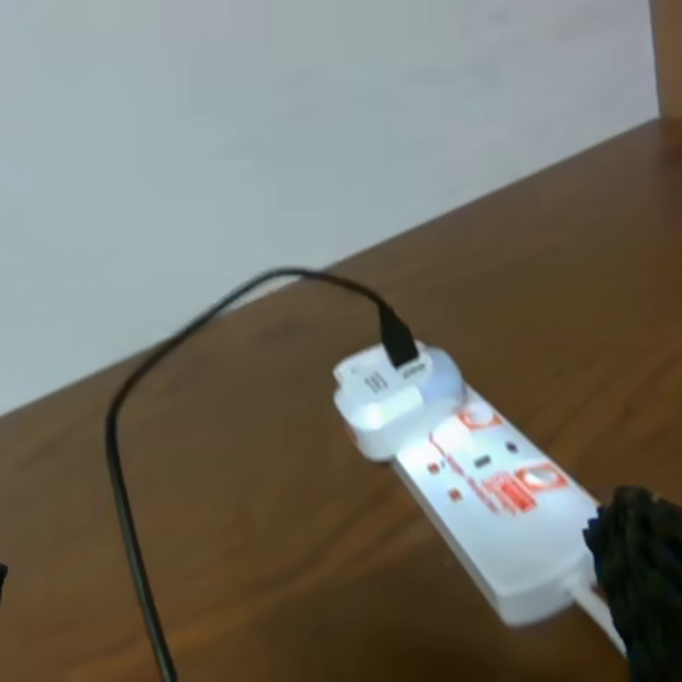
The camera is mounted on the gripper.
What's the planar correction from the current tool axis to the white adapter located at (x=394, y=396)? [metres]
Move the gripper 0.065 m right and 0.094 m down.
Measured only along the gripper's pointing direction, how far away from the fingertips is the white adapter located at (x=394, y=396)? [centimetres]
21.5 cm along the approach axis.
